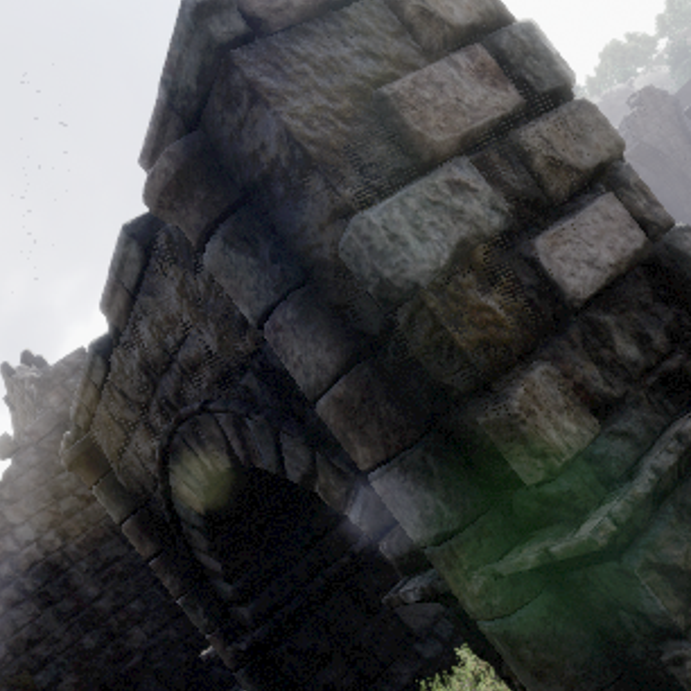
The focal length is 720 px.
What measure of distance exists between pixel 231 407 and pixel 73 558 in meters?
9.03

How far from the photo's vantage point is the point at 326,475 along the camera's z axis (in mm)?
5828

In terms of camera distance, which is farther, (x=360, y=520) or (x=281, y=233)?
(x=360, y=520)

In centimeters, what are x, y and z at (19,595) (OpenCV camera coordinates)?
(-623, 470, 1262)

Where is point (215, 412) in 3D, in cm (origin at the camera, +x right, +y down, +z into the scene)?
(-118, 62, 645)

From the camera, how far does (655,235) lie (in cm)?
570

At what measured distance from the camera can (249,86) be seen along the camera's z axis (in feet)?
14.9

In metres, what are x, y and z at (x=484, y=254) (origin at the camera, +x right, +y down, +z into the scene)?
(0.84, -0.52, 4.81)

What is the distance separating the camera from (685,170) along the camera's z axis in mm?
40054

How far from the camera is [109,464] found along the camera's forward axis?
30.7 feet

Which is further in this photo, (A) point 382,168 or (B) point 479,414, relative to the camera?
(A) point 382,168

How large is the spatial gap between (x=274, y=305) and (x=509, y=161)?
186cm

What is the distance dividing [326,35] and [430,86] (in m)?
0.73

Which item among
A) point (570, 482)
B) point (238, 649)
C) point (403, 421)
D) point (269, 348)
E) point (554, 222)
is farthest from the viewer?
point (238, 649)

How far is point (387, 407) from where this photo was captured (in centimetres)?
473

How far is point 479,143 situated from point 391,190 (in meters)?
0.98

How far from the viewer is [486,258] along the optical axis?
480cm

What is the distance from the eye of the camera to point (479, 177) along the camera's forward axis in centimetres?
496

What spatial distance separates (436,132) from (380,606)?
662cm

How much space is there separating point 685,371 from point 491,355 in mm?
1687

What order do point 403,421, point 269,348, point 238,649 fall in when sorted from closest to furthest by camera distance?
1. point 403,421
2. point 269,348
3. point 238,649

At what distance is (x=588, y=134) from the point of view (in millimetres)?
5730
